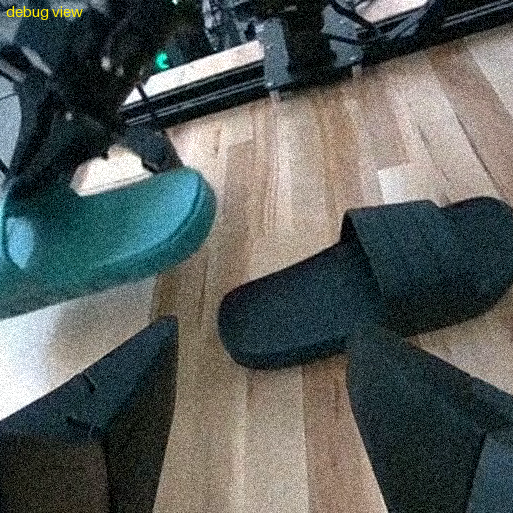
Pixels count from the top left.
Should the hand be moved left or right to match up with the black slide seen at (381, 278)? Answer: right
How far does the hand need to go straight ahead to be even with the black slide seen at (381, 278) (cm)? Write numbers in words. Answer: nineteen centimetres
